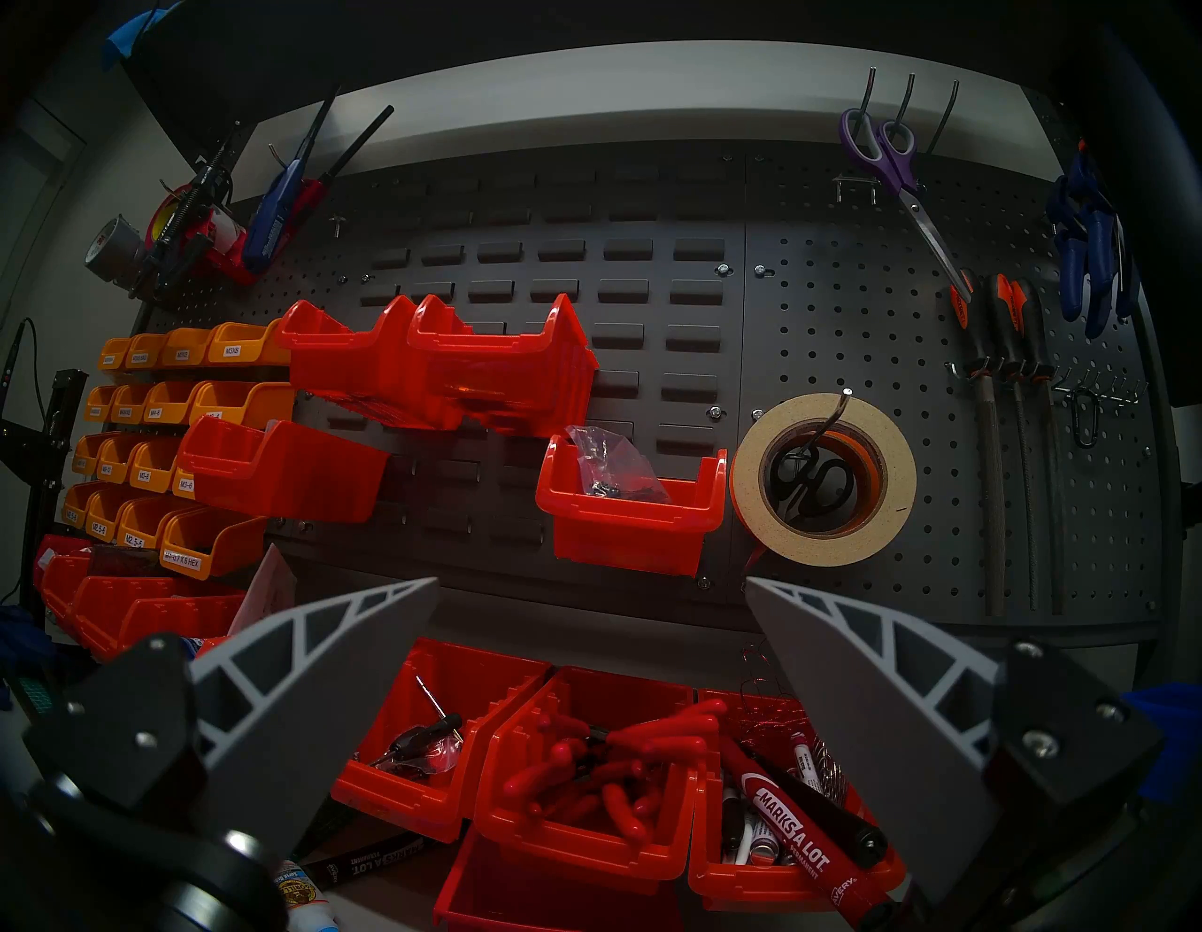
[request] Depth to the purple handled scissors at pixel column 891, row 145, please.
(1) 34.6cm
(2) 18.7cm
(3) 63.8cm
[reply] (1)
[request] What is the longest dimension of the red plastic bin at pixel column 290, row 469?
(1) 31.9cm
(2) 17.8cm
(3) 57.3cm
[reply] (2)
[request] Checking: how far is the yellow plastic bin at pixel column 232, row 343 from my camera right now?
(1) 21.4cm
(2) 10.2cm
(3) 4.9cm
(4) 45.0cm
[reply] (4)
